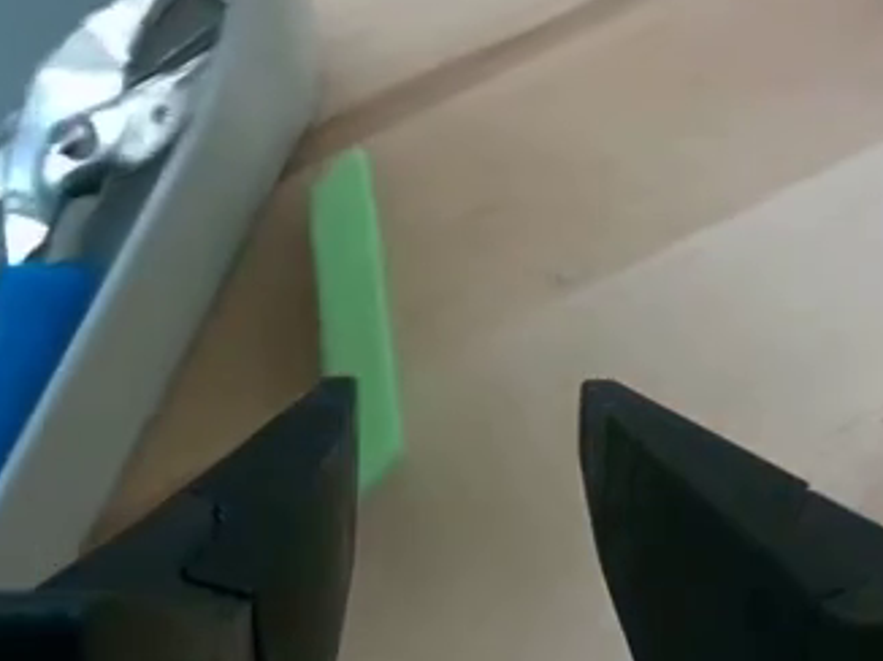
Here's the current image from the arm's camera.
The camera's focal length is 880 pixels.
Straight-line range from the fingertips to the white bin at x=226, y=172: 57 millimetres.
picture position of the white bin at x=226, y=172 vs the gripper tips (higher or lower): Higher.
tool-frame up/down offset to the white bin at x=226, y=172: Up: 21 millimetres.
